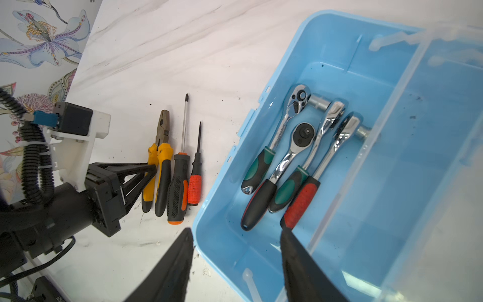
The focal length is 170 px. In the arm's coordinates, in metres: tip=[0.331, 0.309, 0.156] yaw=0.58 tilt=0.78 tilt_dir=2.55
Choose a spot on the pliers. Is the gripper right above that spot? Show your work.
Pliers: at (160, 151)
Going straight down, the gripper lands at: (269, 210)
Gap right in the image: about -0.176 m
Gap up in the image: about 0.080 m
Image right, in the arm's axes = (cos(yaw), sin(yaw)) = (cos(0.58), sin(0.58)) = (0.836, 0.548)
Image up, in the arm's axes = (-sin(yaw), cos(yaw)) = (-0.548, 0.836)
Move = gap right * image right + gap up * image up = -0.176 * (0.836, 0.548) + 0.080 * (-0.548, 0.836) = (-0.191, -0.030) m
Target = tip + move = (0.331, 0.309) + (-0.191, -0.030) = (0.140, 0.279) m
Distance to move = sqrt((-0.191)^2 + (-0.030)^2) = 0.193 m
Lined up (within 0.02 m)? 0.193 >= 0.02, so no
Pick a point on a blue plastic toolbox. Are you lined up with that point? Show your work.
Blue plastic toolbox: at (364, 236)
Going straight down, the gripper lands at: (269, 210)
Gap right in the image: about 0.099 m
Gap up in the image: about -0.024 m
Image right, in the arm's axes = (cos(yaw), sin(yaw)) = (cos(0.58), sin(0.58)) = (0.836, 0.548)
Image up, in the arm's axes = (-sin(yaw), cos(yaw)) = (-0.548, 0.836)
Move = gap right * image right + gap up * image up = 0.099 * (0.836, 0.548) + (-0.024) * (-0.548, 0.836) = (0.096, 0.034) m
Target = tip + move = (0.331, 0.309) + (0.096, 0.034) = (0.427, 0.343) m
Distance to move = sqrt(0.096^2 + 0.034^2) = 0.102 m
Lined up (within 0.02 m)? 0.102 >= 0.02, so no
